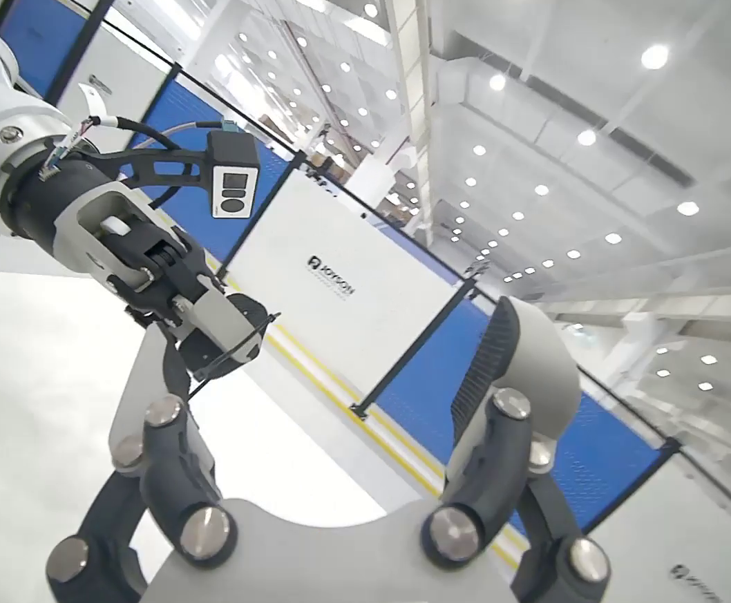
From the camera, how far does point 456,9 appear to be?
12.601ft

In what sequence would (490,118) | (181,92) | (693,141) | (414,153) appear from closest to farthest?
1. (181,92)
2. (693,141)
3. (490,118)
4. (414,153)

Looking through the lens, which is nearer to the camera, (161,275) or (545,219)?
(161,275)

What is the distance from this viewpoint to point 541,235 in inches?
264.85

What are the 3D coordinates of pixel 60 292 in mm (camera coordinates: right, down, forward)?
(-433, -11, 449)

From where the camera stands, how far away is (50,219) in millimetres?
171

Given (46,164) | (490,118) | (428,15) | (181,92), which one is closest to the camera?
(46,164)

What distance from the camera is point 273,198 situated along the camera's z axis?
6.238 feet

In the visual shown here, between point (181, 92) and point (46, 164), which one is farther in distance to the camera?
point (181, 92)

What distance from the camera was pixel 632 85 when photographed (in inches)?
134.12

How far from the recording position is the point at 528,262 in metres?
7.726

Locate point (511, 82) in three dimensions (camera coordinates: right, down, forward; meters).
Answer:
(1.908, -2.848, 4.318)

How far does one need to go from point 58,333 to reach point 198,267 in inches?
14.06

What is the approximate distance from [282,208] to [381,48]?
3729mm

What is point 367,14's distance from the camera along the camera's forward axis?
432.8cm

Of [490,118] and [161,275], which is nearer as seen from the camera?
[161,275]

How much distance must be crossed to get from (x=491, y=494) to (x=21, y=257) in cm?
206.6

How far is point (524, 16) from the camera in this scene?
349.0cm

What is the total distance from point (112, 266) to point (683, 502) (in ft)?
8.222

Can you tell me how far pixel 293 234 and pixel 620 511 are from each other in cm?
222.5

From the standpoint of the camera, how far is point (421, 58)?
434.6cm

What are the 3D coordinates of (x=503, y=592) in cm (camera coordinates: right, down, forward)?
(2.3, 4.8, 5.8)

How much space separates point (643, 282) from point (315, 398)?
20.821ft
